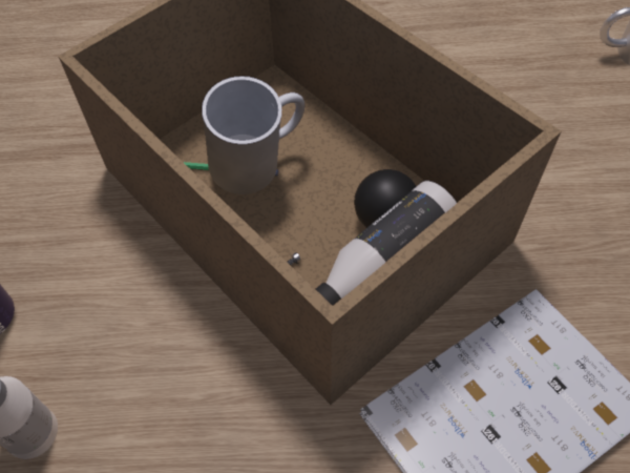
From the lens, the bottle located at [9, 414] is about 0.535 m away.
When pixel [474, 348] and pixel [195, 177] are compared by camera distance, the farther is pixel [474, 348].
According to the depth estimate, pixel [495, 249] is 0.681 m from the camera.
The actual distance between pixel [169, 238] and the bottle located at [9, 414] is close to 0.253 m.
